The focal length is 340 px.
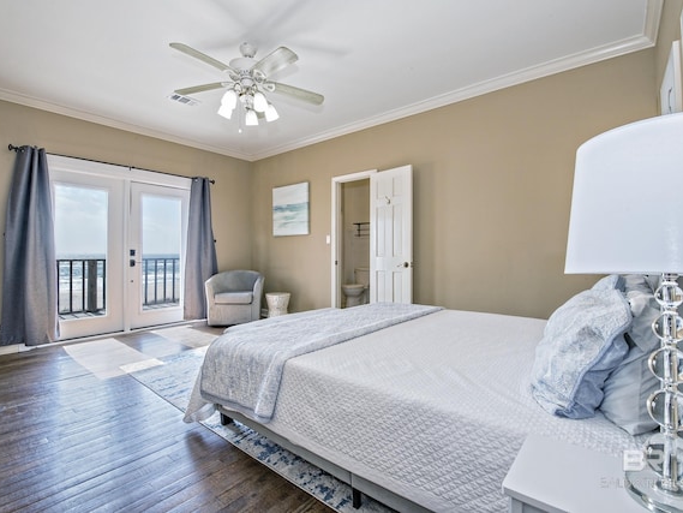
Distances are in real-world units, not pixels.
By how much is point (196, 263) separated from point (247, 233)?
1.13 meters

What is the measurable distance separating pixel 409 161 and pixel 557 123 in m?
1.47

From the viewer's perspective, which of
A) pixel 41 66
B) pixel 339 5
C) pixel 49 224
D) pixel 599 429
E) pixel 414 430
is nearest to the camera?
pixel 599 429

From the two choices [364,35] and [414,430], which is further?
[364,35]

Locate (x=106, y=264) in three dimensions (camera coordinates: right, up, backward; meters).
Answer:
(-3.01, -0.11, -4.34)

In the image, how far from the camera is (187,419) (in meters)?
2.05

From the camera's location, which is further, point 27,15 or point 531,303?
point 531,303

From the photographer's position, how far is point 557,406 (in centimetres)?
107

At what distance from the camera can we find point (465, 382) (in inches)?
52.3

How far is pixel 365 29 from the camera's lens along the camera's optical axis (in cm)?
259

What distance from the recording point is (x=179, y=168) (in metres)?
5.01

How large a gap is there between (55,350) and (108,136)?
2.62 metres

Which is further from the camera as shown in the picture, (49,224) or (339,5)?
(49,224)

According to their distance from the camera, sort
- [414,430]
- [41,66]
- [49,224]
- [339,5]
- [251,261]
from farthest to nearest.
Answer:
[251,261]
[49,224]
[41,66]
[339,5]
[414,430]

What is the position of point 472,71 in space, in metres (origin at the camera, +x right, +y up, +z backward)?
(1.22, 1.73, -3.24)

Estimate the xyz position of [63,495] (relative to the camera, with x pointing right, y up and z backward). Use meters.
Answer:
(-1.27, -1.09, -1.55)

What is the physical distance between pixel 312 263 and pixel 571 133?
3.39 metres

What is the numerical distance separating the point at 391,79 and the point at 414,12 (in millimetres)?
947

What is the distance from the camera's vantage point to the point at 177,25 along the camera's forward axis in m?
2.51

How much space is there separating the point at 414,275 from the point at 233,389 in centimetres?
264

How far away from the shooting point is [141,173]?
457 cm

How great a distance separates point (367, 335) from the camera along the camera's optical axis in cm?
205

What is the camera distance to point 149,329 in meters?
4.64
